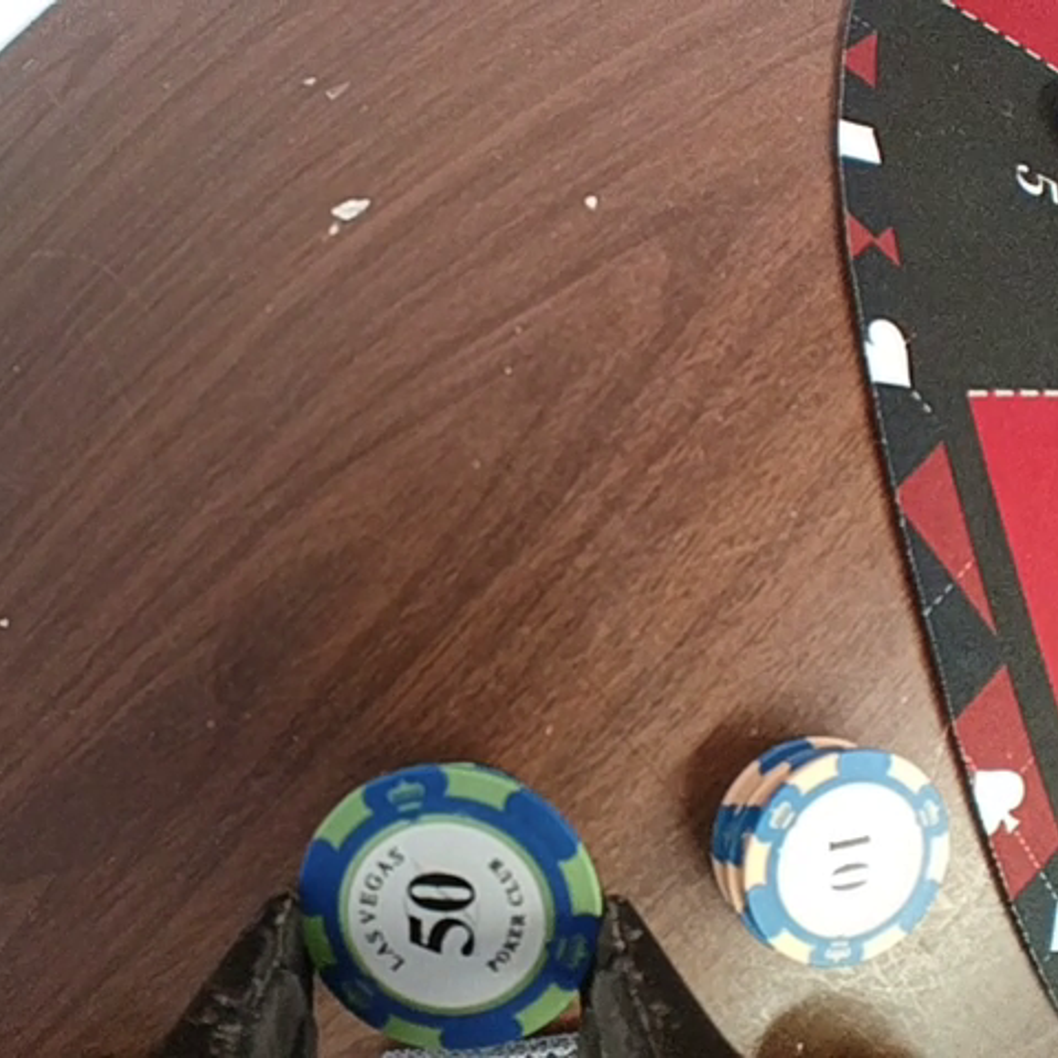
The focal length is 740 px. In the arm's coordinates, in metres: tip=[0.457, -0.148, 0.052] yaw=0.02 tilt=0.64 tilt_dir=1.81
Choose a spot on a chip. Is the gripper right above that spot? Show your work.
Chip: pixel (450, 887)
Spot straight below the gripper: (446, 935)
Offset right in the picture ≈ 0.002 m
Offset up in the picture ≈ 0.009 m
Picture right, in the arm's axes = (cos(yaw), sin(yaw)) = (cos(0.02), sin(0.02)) = (1.000, 0.020)
Picture up, in the arm's axes = (-sin(yaw), cos(yaw)) = (-0.020, 1.000)
Move = offset right × picture right + offset up × picture up = 0.002 × (1.000, 0.020) + 0.009 × (-0.020, 1.000) = (0.002, 0.009) m
New position = tip + move = (0.457, -0.148) + (0.002, 0.009) = (0.459, -0.139) m
Length of the move = √(0.002² + 0.009²) = 0.009 m
Lined up (within 0.02 m)? 0.009 < 0.02, so yes
